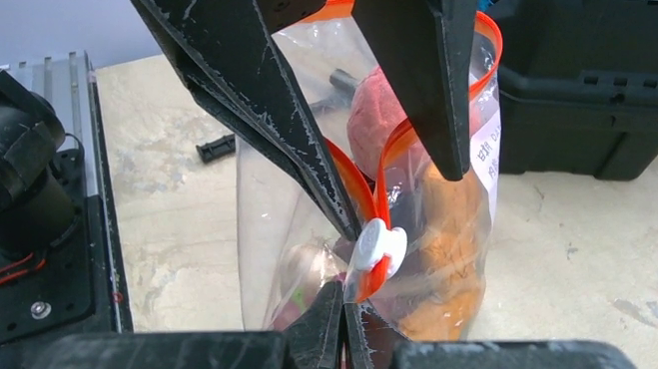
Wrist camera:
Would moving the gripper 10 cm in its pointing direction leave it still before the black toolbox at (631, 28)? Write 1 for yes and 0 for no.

1

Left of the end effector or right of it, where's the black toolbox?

For alignment with the black toolbox, the direction of travel is right.

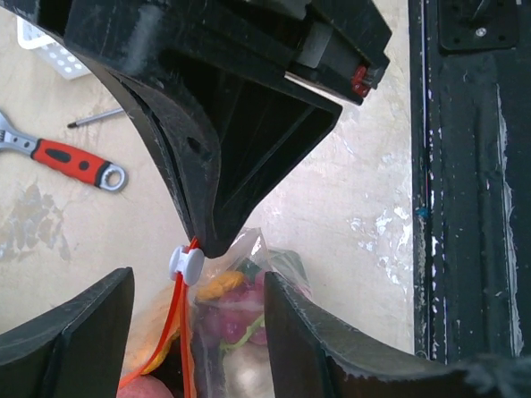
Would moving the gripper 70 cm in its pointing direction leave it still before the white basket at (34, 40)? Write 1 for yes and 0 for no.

0

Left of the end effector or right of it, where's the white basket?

For alignment with the white basket, the direction of travel is left.

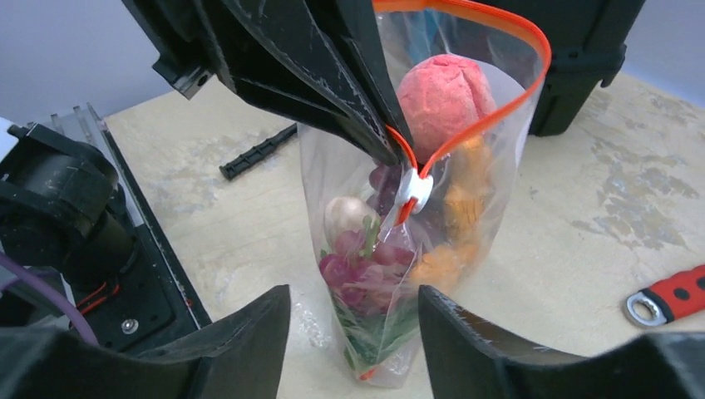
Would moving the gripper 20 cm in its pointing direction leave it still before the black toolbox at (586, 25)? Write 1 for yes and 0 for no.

1

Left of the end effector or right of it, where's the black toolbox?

For alignment with the black toolbox, the direction of travel is right.

